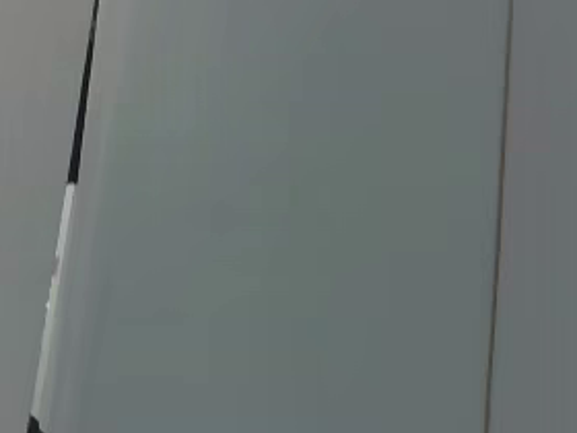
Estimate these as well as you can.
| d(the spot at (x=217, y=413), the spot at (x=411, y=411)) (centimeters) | 16.4 |
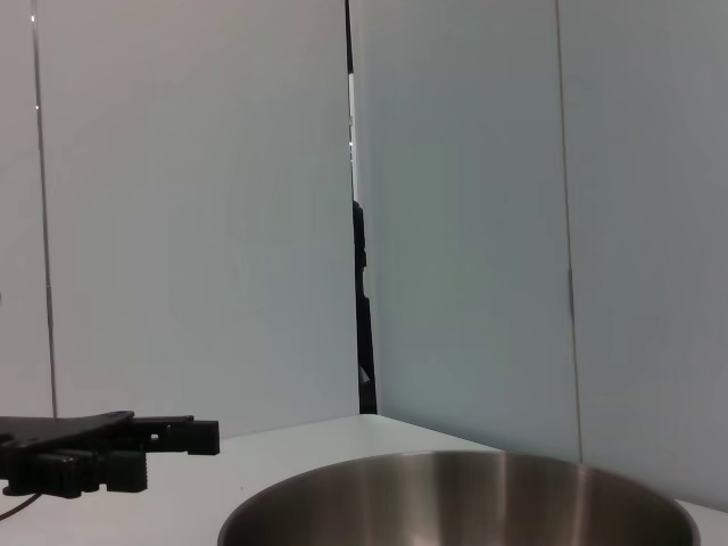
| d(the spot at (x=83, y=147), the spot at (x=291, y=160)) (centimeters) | 27.3 |
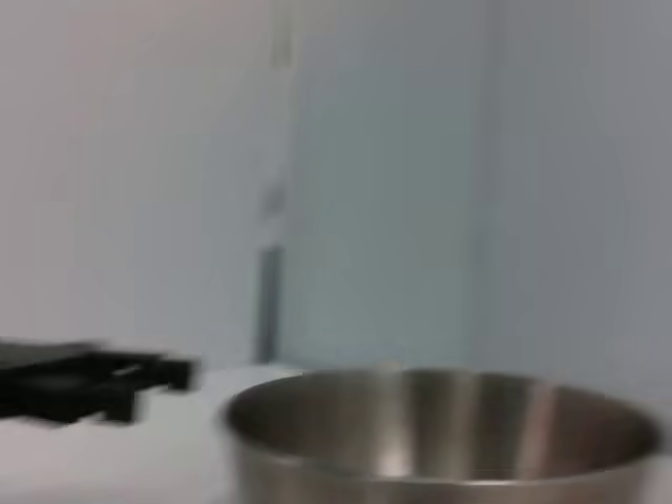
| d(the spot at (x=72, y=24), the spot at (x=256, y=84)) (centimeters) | 26.7 |
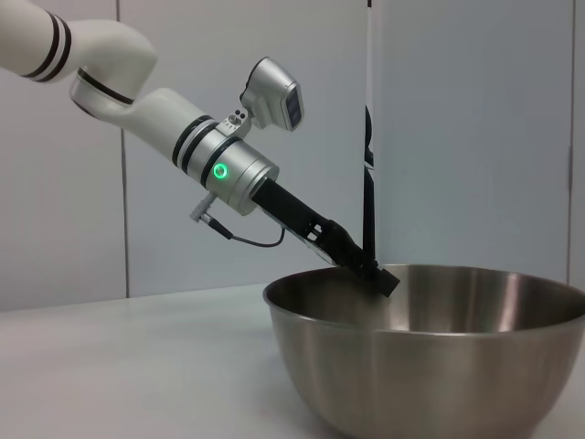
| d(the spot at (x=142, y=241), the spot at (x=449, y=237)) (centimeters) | 46.5 |
